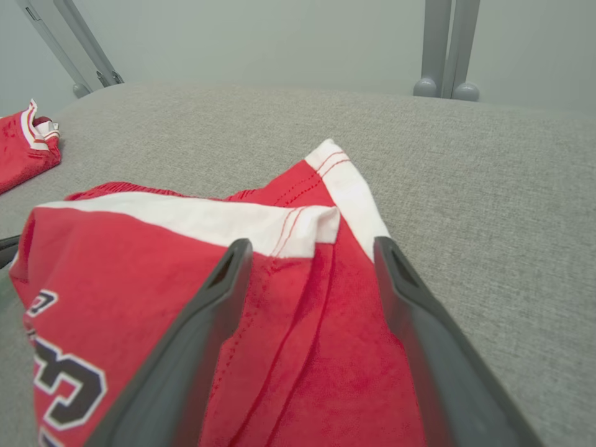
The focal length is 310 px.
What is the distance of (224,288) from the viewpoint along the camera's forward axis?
0.09 meters

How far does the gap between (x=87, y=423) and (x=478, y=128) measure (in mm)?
274

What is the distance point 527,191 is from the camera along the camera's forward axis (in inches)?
6.79

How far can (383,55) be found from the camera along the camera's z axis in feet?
1.78

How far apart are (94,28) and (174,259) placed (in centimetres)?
114.7

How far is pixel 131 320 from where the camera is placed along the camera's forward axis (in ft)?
0.32

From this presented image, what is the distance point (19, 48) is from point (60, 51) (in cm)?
10.3

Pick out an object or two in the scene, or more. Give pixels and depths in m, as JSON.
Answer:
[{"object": "red shorts", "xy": [139, 260], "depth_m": 0.113}]

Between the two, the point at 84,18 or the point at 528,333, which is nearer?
the point at 528,333

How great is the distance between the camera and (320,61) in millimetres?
613

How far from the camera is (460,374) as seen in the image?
61 millimetres

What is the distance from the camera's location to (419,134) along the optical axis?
231mm

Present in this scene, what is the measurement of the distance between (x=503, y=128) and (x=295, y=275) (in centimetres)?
21.3

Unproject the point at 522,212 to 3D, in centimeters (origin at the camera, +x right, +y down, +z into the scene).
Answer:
(12.3, -0.6, 16.3)

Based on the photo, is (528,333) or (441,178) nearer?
(528,333)

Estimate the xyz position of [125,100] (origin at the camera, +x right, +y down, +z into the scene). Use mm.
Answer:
(-236, -169, 416)

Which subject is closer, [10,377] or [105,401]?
[105,401]

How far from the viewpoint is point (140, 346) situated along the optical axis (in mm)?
94
